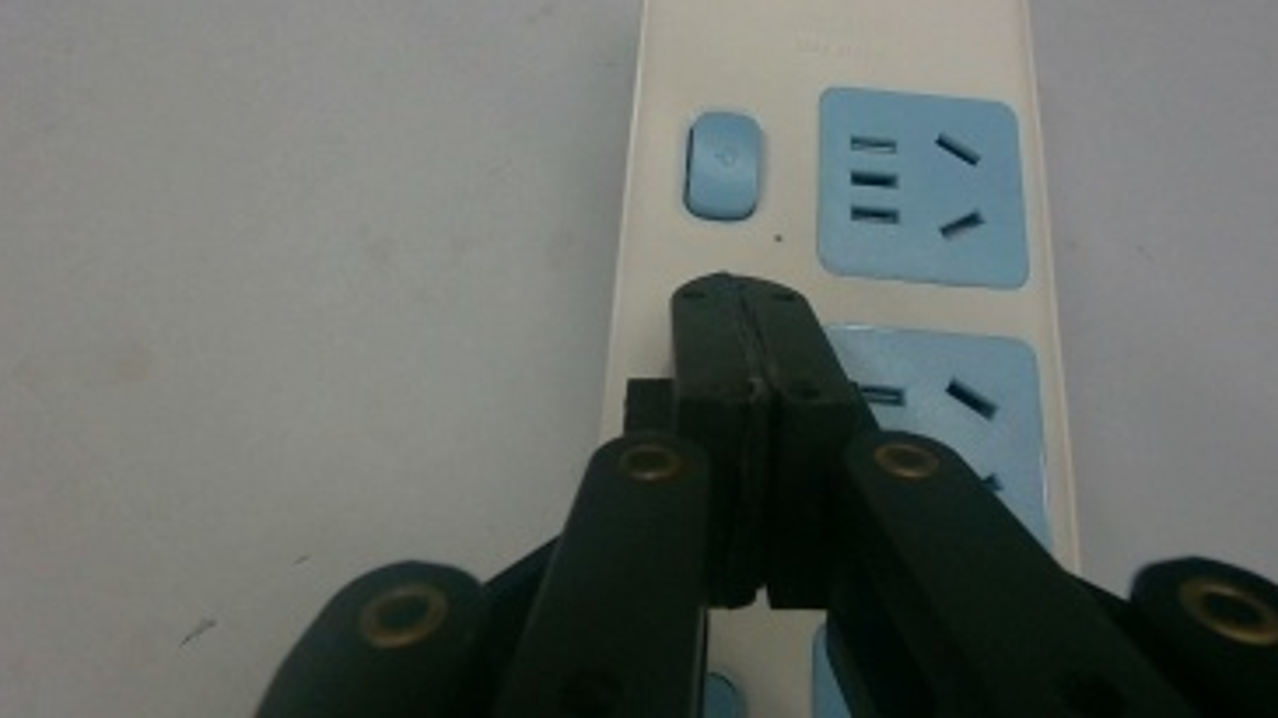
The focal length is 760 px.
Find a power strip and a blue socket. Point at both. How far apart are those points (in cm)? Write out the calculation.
Power strip: at (660, 103), depth ≈ 12.8 cm
Blue socket: at (922, 187), depth ≈ 12.4 cm
Difference across the image ≈ 4.5 cm
Depth difference = 12.8 - 12.4 = 0.4 cm
Total distance = √(difference across the image² + depth difference²) = √(4.5² + 0.4²) = 4.5 cm
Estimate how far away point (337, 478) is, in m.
0.134
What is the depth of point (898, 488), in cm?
6.5
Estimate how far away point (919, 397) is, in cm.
11.3
